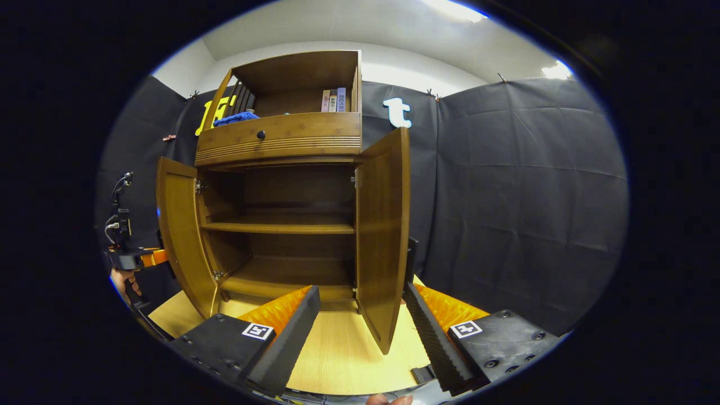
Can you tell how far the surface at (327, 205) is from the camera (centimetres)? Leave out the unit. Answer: 85.0
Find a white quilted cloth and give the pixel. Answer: not in view
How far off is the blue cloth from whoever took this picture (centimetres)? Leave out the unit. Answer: 42.6
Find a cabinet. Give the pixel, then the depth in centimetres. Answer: (281, 140), 43.8 cm
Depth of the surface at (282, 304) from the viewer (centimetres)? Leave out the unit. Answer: 10.3
